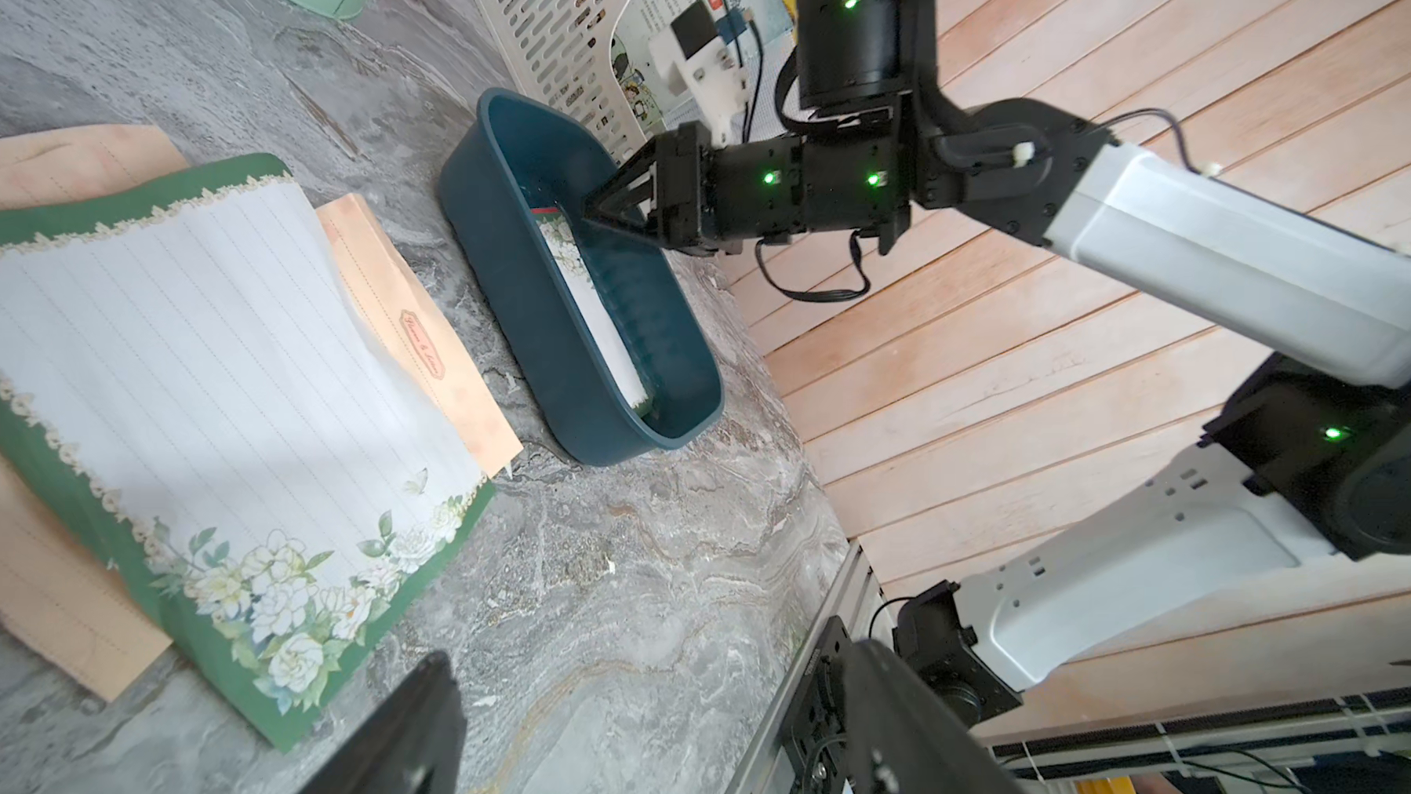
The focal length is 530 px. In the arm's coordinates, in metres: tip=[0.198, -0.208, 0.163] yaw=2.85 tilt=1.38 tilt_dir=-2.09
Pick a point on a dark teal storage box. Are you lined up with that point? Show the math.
Dark teal storage box: at (529, 160)
Where the gripper would land if it went straight down: (281, 788)
Offset right in the image ≈ -0.010 m (as if seen from straight overhead; perspective puts the point's pixel right of the landing spot)
Offset up in the image ≈ 0.355 m
Image right, in the arm's axes = (cos(yaw), sin(yaw)) = (cos(2.85), sin(2.85)) = (-0.958, 0.287)
Image up, in the arm's axes = (-sin(yaw), cos(yaw)) = (-0.287, -0.958)
Move = offset right * image right + offset up * image up = -0.010 * (-0.958, 0.287) + 0.355 * (-0.287, -0.958) = (-0.092, -0.343) m
Target = tip + move = (0.198, -0.208) + (-0.092, -0.343) = (0.106, -0.551) m
Distance to move = sqrt((-0.092)^2 + (-0.343)^2) = 0.355 m
Lined up (within 0.02 m)? 0.355 >= 0.02, so no
